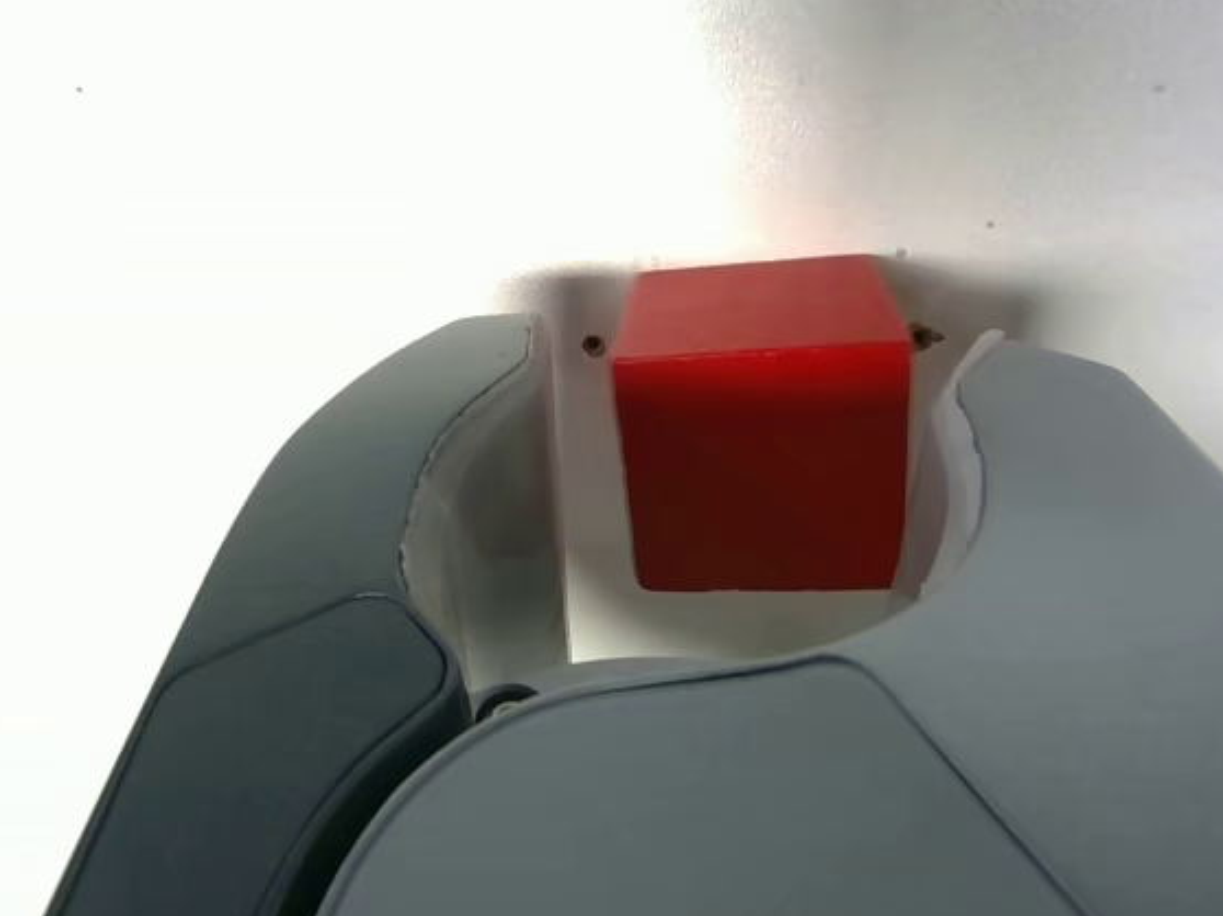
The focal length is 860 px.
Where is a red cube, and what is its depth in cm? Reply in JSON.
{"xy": [761, 373], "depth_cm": 11.5}
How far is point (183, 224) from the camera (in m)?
0.17
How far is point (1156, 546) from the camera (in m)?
0.07
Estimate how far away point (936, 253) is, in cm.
14.3
